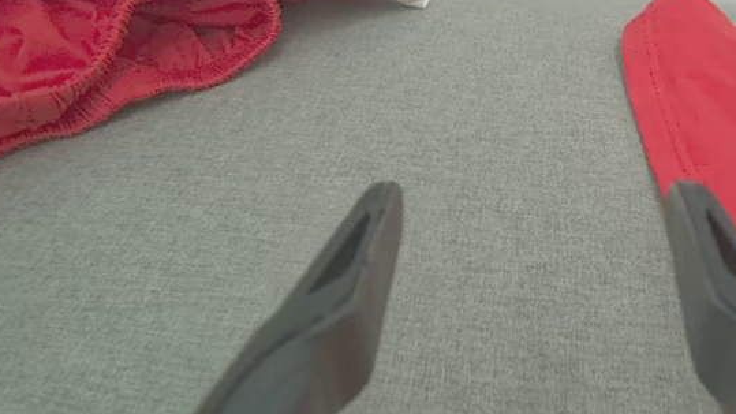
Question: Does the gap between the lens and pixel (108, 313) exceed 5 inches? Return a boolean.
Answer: true

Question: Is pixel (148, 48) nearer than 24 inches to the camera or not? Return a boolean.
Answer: true

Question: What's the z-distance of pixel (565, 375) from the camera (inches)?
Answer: 7.5 inches

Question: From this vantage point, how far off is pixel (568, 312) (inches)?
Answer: 8.0 inches

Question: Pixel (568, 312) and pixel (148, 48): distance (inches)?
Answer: 8.2 inches

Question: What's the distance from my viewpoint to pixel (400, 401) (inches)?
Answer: 7.6 inches

